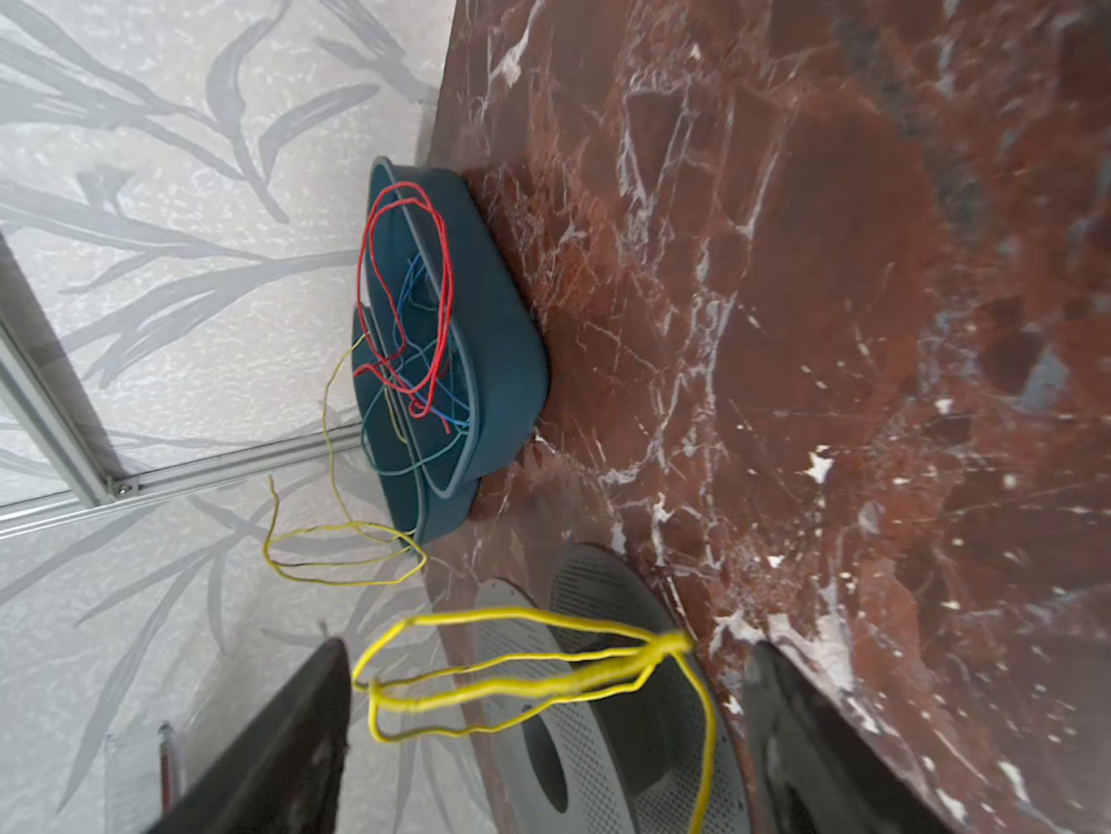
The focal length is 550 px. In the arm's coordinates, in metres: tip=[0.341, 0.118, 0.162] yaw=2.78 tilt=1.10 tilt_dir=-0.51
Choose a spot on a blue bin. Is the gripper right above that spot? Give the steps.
Blue bin: pixel (497, 378)
Where the gripper would land: (988, 449)
Offset right in the picture ≈ -0.231 m
Offset up in the picture ≈ -0.050 m (as if seen from straight overhead; perspective puts the point's pixel above the landing spot)
Picture right, in the arm's axes = (cos(yaw), sin(yaw)) = (cos(2.78), sin(2.78)) = (-0.935, 0.354)
Picture up, in the arm's axes = (-sin(yaw), cos(yaw)) = (-0.354, -0.935)
Move = offset right × picture right + offset up × picture up = -0.231 × (-0.935, 0.354) + (-0.050) × (-0.354, -0.935) = (0.234, -0.035) m
Target = tip + move = (0.341, 0.118) + (0.234, -0.035) = (0.575, 0.083) m
Length of the move = √(0.234² + (-0.035)²) = 0.237 m
Lined up (within 0.02 m)? 0.237 ≥ 0.02, so no
